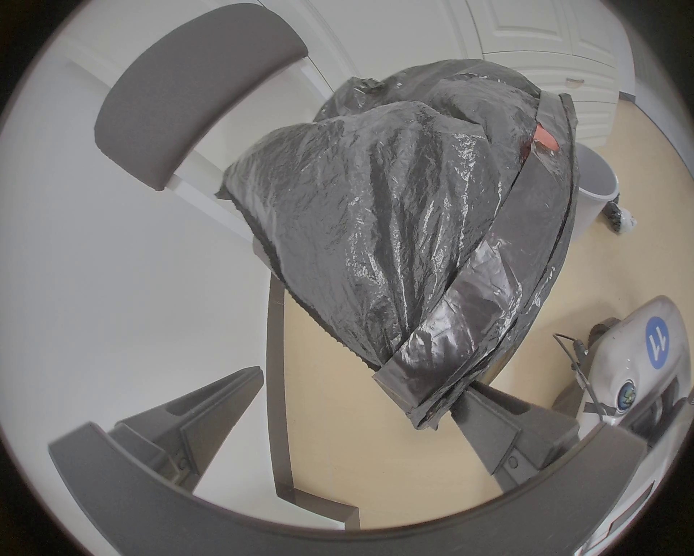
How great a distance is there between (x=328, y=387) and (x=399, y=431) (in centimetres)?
27.6

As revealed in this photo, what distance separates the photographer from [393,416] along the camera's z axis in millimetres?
461

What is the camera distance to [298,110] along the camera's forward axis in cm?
35.7

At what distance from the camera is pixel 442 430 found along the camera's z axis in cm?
38.2

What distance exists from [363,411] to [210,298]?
61.9 centimetres

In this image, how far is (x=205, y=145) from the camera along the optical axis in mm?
382

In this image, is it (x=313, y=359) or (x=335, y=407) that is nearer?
(x=335, y=407)

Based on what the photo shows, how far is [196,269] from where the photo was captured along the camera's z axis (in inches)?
20.62

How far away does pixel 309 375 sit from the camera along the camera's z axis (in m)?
0.651

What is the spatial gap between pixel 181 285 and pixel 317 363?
53.3 centimetres

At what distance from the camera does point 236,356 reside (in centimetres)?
56.1

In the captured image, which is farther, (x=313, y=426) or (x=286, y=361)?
(x=286, y=361)

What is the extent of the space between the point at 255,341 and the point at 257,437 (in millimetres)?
358

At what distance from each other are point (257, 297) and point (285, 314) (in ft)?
0.532

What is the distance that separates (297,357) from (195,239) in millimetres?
587

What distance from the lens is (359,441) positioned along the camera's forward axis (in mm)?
472

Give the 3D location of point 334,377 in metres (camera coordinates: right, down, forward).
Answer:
(-0.044, 0.340, 0.600)

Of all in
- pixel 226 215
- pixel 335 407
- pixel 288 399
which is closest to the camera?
pixel 226 215

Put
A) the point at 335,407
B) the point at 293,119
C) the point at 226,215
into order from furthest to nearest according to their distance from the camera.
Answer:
the point at 335,407
the point at 293,119
the point at 226,215

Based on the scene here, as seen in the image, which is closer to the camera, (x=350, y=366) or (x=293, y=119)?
(x=293, y=119)

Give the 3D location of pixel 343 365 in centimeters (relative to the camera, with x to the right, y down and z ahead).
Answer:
(-1.1, 29.3, 60.1)

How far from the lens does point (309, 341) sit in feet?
2.323

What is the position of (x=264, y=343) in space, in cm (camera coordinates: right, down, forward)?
(-32.6, 25.6, 68.2)
